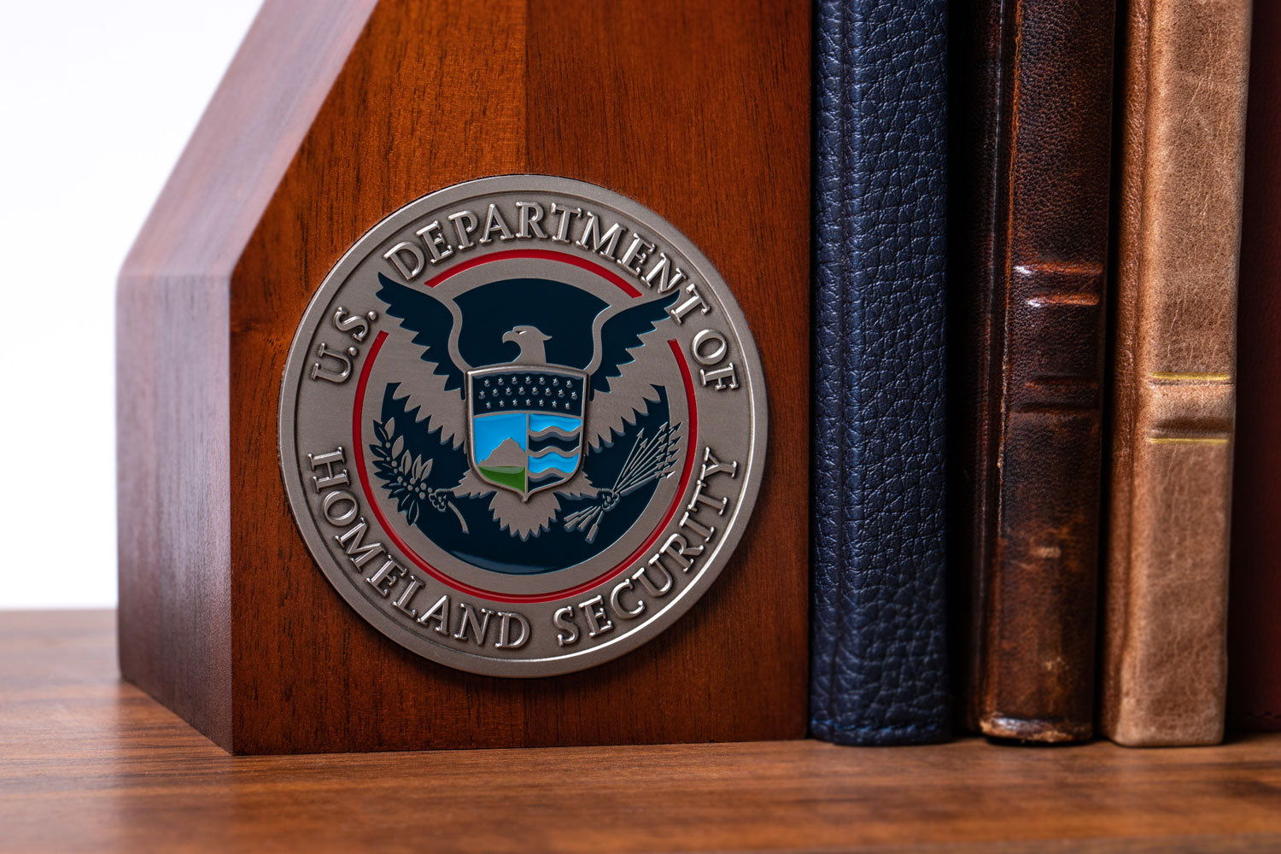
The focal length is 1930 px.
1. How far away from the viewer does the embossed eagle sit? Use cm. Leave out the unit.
30.1
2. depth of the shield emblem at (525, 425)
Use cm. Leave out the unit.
30.0
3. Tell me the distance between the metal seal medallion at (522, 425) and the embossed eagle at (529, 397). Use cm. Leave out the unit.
0.5
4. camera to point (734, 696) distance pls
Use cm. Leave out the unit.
30.9
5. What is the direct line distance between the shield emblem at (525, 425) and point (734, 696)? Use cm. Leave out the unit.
5.5
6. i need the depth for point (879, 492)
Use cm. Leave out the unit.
30.3
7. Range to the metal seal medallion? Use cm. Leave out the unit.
30.0
